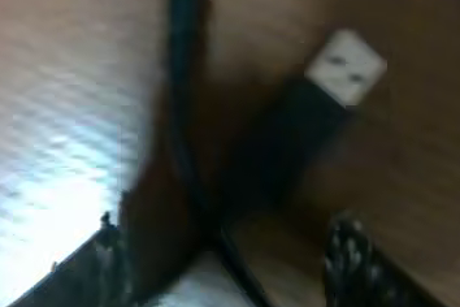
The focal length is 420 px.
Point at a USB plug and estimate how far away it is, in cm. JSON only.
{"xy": [345, 72], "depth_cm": 9.5}
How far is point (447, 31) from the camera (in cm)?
9.5
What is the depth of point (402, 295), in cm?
6.7
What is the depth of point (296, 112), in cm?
9.6
